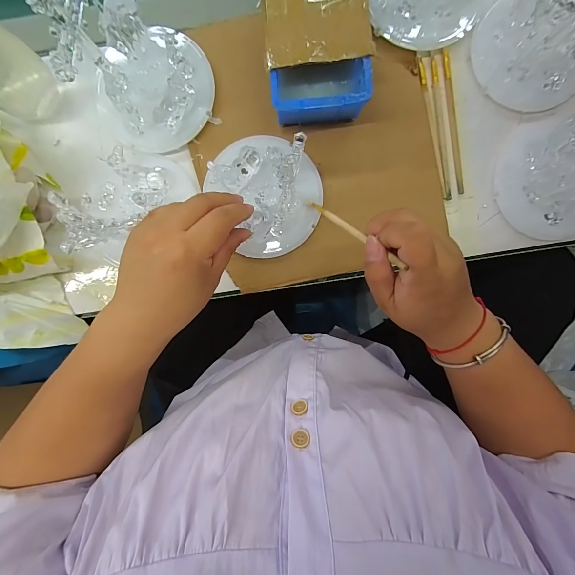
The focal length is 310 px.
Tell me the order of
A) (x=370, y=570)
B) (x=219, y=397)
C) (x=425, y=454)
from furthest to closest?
1. (x=219, y=397)
2. (x=425, y=454)
3. (x=370, y=570)

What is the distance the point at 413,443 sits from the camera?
21.0 cm

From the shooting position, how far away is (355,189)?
341 mm

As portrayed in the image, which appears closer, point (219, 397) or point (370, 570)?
point (370, 570)

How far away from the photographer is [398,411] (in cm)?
23.5

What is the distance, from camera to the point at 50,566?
19.6 cm

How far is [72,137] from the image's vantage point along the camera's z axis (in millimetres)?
348

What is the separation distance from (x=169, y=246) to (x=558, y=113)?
1.443 ft

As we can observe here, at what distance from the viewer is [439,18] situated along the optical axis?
32.0cm

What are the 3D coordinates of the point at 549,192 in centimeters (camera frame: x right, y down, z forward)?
(27.2, -9.9, 31.8)

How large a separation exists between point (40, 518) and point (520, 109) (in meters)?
0.592

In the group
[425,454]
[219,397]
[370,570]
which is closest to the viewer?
[370,570]

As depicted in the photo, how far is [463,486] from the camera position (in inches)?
7.68

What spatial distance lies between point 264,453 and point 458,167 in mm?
353

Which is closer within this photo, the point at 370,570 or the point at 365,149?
the point at 370,570

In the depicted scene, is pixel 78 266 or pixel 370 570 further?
pixel 78 266

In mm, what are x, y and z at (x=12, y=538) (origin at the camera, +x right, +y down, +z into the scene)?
(-187, 171, 208)

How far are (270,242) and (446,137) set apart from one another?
23.0 centimetres

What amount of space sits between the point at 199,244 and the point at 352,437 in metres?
0.167

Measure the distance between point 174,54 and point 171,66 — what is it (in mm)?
12

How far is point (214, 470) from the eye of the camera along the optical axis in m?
0.204

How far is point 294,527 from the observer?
17.9cm

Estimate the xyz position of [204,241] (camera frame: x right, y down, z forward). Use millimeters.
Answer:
(-56, -31, 206)
